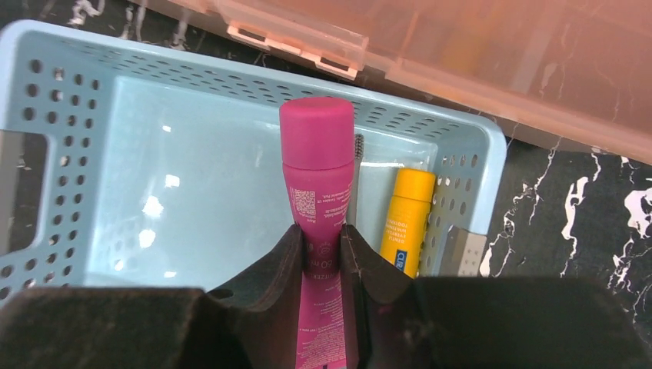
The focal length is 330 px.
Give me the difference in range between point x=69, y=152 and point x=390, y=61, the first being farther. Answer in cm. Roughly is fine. 9 centimetres
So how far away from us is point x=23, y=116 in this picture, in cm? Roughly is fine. 20 centimetres
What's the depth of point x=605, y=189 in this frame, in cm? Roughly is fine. 27 centimetres
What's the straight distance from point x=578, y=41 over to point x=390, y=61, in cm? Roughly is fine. 7 centimetres
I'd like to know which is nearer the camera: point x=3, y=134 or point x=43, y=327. point x=43, y=327
